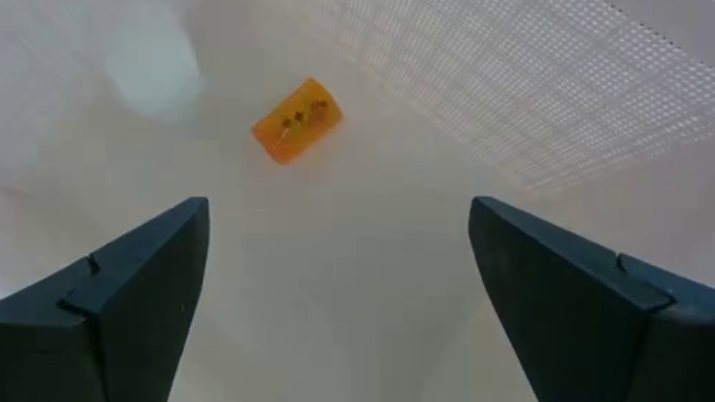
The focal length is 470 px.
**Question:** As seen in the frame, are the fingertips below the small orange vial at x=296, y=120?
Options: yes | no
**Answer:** yes

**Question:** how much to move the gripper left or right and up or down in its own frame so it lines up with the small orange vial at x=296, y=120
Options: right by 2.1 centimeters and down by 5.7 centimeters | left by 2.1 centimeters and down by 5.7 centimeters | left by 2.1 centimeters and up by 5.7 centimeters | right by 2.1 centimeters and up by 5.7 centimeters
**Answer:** left by 2.1 centimeters and down by 5.7 centimeters

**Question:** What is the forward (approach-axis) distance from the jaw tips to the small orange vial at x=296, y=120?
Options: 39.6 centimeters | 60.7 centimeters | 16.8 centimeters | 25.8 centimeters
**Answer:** 25.8 centimeters

